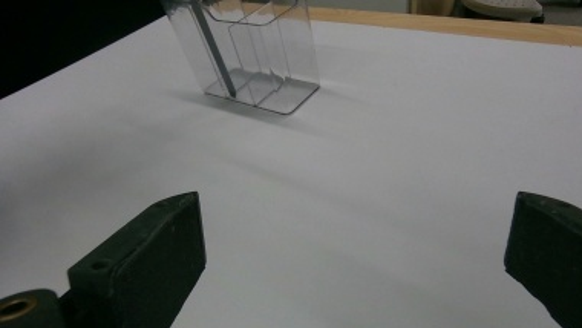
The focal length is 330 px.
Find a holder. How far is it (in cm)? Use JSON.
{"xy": [262, 46], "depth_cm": 26.9}
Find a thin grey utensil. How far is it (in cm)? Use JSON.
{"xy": [218, 62], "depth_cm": 31.5}
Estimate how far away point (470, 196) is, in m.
0.221
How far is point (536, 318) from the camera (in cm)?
16.4
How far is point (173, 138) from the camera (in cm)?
31.9
